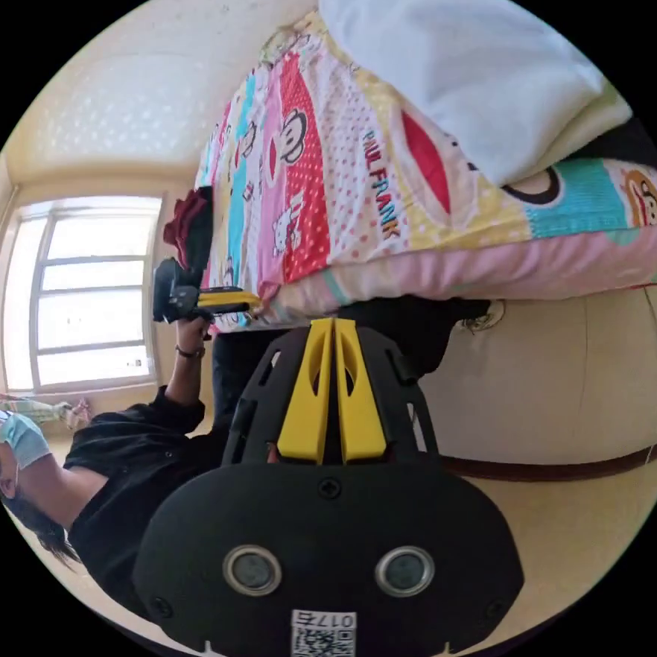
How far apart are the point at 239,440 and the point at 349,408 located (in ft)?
0.13

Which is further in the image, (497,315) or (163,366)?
(163,366)

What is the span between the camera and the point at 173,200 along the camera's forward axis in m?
1.34

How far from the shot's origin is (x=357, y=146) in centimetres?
21.1

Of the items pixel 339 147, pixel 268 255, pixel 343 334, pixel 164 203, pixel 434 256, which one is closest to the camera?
pixel 343 334

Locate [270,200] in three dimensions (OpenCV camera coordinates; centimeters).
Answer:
(-11.8, -26.1, 37.1)

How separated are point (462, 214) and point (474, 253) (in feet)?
0.11

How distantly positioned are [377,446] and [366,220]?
21.9 cm

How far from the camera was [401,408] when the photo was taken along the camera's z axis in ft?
0.23

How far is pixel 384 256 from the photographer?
20.1 centimetres

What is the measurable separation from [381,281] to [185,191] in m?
2.13

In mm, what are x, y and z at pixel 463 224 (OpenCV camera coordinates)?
(111, -85, 138)

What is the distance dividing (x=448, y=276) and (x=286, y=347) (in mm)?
165

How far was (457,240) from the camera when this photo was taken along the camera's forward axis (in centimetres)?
14.6

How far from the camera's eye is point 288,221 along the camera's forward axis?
12.43 inches

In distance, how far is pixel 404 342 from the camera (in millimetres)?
252

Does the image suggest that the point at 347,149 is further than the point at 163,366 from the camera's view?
No

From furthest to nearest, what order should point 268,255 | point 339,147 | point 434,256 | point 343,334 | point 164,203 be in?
1. point 164,203
2. point 268,255
3. point 339,147
4. point 434,256
5. point 343,334

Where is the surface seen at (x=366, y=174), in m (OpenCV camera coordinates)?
(0.044, -0.177, 0.201)

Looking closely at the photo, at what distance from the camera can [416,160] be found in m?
0.16

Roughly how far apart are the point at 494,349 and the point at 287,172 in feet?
2.31

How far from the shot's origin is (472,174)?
0.393 feet

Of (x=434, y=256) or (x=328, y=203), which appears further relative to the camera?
(x=328, y=203)
